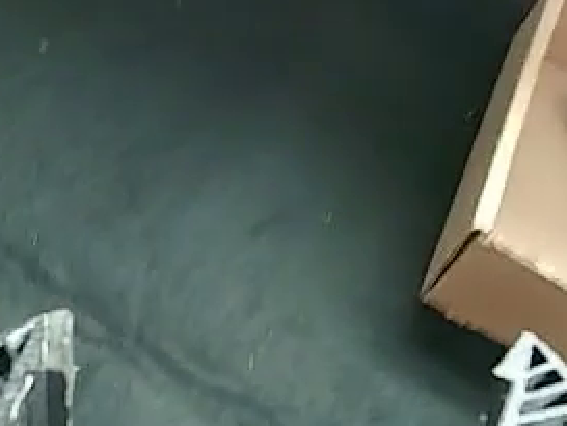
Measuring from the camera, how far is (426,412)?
12.60 inches

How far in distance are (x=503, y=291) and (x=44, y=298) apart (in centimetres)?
15.1

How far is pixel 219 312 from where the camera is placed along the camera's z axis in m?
0.312

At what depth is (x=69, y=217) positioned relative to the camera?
31.4 cm

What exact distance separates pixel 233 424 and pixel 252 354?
26 mm

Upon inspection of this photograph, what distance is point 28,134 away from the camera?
1.076 ft

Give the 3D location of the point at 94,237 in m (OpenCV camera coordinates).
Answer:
(-0.063, 0.009, 0.312)

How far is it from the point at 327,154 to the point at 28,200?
122mm

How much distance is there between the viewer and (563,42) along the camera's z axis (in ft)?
1.470

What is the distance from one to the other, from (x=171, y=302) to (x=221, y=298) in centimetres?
1.8

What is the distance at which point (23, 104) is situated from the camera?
334 millimetres

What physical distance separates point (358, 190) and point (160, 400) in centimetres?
12.5

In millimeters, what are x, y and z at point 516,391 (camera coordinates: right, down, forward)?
(29, 22, 126)

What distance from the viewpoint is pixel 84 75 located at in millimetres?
354

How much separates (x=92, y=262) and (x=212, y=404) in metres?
0.060

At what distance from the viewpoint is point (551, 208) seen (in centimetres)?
39.8

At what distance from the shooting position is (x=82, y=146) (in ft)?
1.092

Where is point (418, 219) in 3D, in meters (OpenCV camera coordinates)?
(0.051, 0.002, 0.373)
